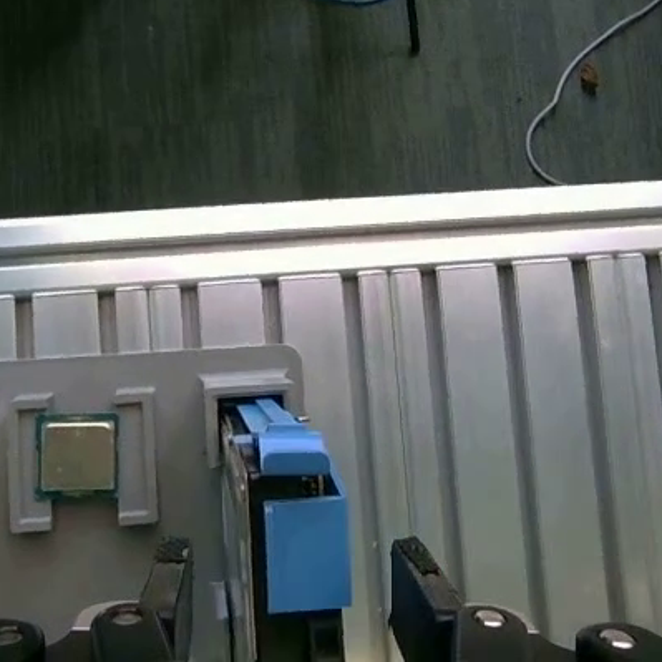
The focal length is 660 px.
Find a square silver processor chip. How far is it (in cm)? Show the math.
Position in the image: (77, 445)
Edges: (77, 415), (77, 495)
Size in the image = 495 − 415 = 80 px
Real size ≈ 3.4 cm
Distance from the camera = focal length × real size / size in the image = 660 × 3.4 / 80 = 28.1 cm
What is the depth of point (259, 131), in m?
1.150
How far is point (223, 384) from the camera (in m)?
0.284
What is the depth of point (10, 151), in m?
1.116
